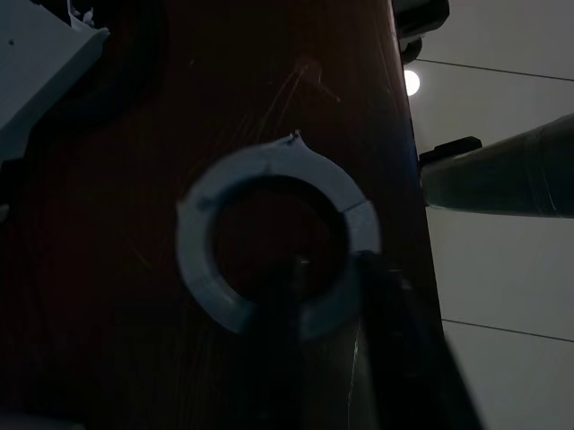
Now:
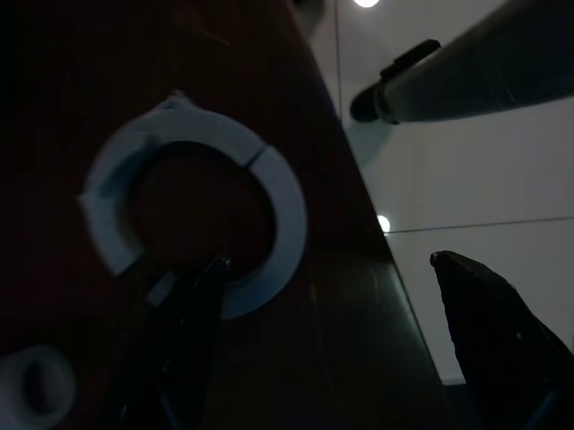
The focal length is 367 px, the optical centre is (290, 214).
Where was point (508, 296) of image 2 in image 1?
on the gripper
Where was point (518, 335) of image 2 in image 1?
on the gripper
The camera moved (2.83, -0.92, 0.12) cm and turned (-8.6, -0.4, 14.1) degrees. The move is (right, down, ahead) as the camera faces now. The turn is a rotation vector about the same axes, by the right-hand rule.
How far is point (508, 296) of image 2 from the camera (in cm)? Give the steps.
In image 1: it moves with the camera, so can't triangulate
Estimated depth ≈ 7.8 cm
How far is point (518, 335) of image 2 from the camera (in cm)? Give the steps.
In image 1: it moves with the camera, so can't triangulate
Estimated depth ≈ 7.0 cm
